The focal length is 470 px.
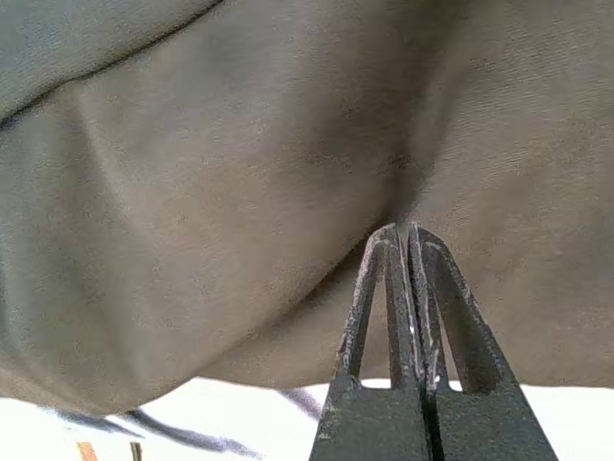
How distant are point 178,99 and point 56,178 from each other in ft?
0.21

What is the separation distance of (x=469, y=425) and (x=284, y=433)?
26.0 centimetres

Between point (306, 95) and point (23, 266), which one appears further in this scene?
point (23, 266)

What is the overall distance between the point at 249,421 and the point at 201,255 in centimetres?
18.5

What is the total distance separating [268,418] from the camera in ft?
0.99

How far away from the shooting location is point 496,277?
0.532 feet

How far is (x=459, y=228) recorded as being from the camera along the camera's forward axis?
0.517 ft

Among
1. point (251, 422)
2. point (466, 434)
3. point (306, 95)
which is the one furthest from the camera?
point (251, 422)

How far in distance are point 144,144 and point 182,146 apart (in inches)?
0.58

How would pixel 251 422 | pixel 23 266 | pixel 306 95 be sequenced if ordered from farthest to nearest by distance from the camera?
pixel 251 422, pixel 23 266, pixel 306 95

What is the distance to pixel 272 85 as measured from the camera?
139 mm

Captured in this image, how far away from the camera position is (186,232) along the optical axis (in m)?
0.17

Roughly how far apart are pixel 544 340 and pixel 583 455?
4.17 inches

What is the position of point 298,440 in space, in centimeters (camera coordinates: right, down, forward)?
(-0.6, 13.6, 30.5)

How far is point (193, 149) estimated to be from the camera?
15.6cm

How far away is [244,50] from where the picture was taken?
14.1 centimetres

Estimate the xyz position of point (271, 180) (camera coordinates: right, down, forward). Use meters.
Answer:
(-0.011, -0.015, 0.153)

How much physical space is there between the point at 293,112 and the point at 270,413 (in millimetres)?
217

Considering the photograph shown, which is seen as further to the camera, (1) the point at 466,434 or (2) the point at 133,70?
(2) the point at 133,70

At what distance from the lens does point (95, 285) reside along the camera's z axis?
196mm

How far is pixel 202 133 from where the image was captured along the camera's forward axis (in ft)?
0.50

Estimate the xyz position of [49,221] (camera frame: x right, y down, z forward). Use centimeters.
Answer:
(-9.7, -0.3, 19.2)
